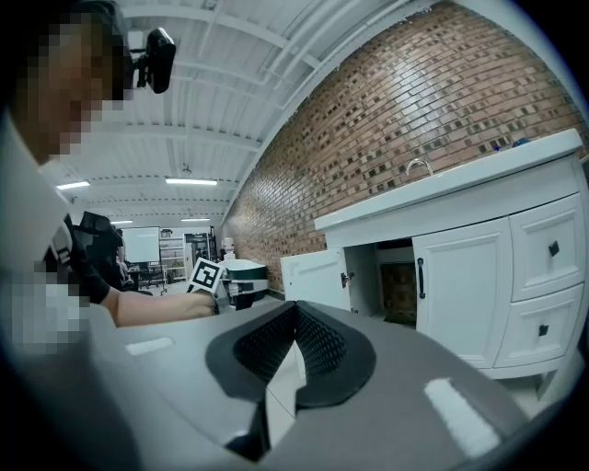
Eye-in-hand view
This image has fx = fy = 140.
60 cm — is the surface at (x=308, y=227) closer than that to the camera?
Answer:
no
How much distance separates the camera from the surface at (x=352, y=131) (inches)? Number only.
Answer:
35.9
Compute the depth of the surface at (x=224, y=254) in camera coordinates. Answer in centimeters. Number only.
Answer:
374.8
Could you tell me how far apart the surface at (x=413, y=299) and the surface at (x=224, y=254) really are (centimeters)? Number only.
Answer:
418.2
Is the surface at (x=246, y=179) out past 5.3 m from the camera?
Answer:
no
